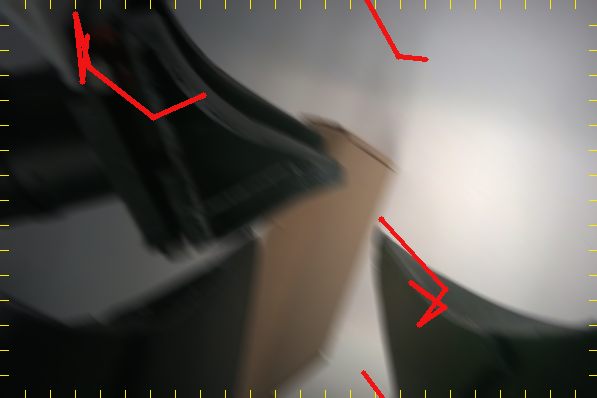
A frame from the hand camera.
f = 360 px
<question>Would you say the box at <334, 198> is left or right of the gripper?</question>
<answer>right</answer>
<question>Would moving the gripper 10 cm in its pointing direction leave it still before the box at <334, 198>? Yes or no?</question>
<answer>No.</answer>
